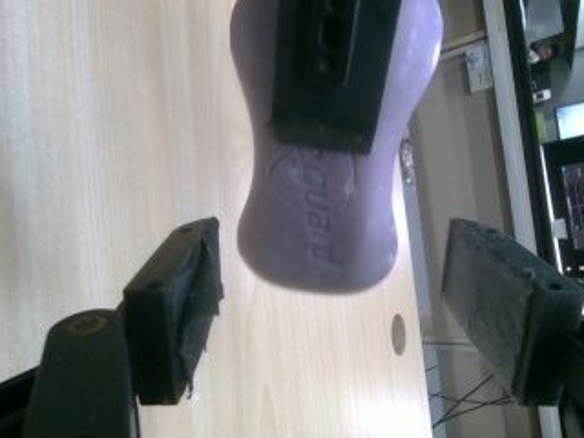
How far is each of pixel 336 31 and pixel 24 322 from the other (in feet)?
0.52

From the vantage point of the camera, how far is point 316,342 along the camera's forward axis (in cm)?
33.2

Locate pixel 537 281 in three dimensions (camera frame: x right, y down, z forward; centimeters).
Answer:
(4.3, 1.1, 6.9)

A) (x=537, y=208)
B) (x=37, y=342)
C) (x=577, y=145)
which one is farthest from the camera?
(x=577, y=145)

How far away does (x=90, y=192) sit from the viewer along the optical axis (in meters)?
0.18

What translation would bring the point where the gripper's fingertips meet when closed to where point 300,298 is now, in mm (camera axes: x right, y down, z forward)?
(-3, 57, 206)

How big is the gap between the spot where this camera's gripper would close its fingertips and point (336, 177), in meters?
0.02

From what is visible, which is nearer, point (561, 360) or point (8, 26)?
point (561, 360)

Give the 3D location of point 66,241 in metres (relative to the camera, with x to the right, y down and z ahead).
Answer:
(-0.098, 0.010, 0.173)

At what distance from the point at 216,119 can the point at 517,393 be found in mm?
232

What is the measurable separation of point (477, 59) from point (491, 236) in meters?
1.93

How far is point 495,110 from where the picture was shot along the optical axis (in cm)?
165.6

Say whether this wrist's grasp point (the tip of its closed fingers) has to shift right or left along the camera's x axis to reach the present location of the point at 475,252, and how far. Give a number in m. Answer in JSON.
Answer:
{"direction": "right", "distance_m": 0.031}

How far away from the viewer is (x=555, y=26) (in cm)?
280.8

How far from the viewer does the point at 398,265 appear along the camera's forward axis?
0.52 m

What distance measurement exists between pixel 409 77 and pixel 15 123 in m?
0.16

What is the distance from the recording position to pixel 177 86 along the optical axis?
0.779 feet

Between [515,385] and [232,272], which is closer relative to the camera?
[515,385]

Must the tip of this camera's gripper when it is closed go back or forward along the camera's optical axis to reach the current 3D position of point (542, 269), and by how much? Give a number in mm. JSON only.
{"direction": "back", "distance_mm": 39}

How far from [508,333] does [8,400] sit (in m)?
0.09

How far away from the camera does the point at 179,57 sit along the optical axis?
241 mm

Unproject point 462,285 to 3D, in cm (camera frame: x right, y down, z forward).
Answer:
(4.1, 1.6, 9.4)

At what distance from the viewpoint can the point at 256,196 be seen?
4.32 inches

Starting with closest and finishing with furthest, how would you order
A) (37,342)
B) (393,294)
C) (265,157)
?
(265,157), (37,342), (393,294)

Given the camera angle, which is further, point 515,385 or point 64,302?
point 64,302

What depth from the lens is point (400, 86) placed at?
0.10 m
